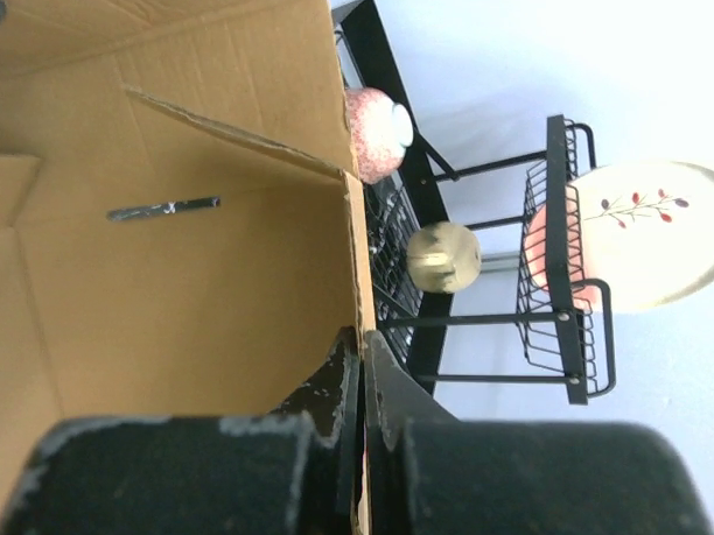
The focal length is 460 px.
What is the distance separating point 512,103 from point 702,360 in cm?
40.5

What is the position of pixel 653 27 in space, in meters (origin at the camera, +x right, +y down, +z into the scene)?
(0.316, -0.256, 0.480)

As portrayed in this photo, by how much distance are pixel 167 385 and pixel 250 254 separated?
2.93 inches

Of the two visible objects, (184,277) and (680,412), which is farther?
(680,412)

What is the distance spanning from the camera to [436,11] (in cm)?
53.4

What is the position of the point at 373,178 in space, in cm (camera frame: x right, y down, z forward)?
(2.1, -10.8, 56.2)

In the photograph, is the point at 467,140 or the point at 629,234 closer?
the point at 629,234

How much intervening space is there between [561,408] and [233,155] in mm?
579

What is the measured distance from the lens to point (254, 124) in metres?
0.173

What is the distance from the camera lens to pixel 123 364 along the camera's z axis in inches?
8.31

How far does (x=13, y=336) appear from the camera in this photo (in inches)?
8.15

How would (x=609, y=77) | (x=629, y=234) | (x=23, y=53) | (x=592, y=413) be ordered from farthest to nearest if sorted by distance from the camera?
(x=592, y=413) → (x=609, y=77) → (x=629, y=234) → (x=23, y=53)

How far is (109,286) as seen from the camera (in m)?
0.208

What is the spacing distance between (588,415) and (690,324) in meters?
0.185

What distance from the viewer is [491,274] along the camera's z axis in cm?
81.7

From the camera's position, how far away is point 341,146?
0.163m

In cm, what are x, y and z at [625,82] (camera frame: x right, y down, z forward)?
(31.6, -21.8, 52.9)

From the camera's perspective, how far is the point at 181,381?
0.205 metres

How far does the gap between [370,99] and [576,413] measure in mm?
474

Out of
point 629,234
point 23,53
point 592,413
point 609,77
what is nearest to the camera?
point 23,53

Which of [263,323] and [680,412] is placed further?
[680,412]

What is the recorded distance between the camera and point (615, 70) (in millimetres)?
523

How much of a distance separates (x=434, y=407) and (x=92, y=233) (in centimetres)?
18.5
